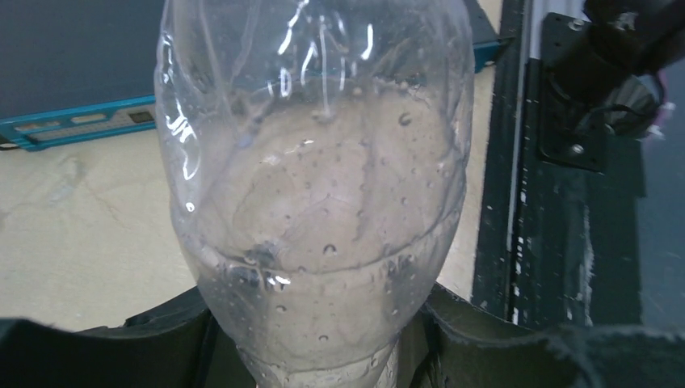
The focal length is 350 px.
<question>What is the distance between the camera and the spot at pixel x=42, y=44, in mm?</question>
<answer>285</answer>
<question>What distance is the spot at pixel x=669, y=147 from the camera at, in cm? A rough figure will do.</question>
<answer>37</answer>
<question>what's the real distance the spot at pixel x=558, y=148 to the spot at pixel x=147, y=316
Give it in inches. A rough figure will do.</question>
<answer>15</answer>
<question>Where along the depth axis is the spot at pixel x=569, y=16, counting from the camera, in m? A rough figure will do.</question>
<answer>0.42</answer>
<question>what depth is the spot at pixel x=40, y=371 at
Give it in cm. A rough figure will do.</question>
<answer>4</answer>
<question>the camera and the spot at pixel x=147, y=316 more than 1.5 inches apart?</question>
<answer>yes</answer>
